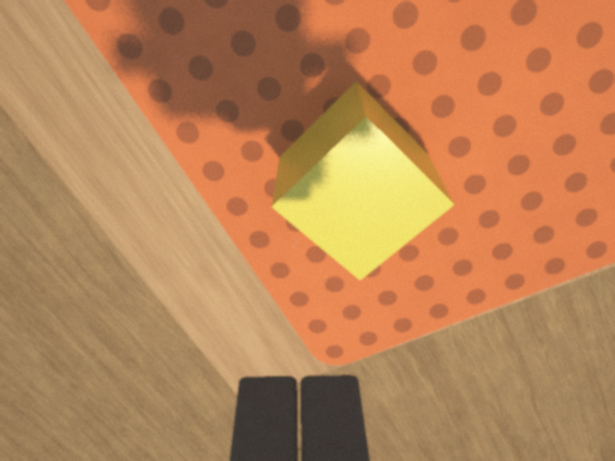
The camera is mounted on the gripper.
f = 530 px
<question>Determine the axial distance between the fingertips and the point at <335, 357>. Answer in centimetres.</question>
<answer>13.5 centimetres</answer>
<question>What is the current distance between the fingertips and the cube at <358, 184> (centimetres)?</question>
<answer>9.2 centimetres</answer>
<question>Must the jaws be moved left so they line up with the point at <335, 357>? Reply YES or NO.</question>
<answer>NO</answer>
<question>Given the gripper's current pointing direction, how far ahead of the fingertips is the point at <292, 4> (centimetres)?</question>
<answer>13.7 centimetres</answer>
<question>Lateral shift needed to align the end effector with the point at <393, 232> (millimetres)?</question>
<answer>right: 37 millimetres</answer>
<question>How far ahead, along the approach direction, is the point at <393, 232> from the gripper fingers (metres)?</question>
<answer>0.087 metres</answer>
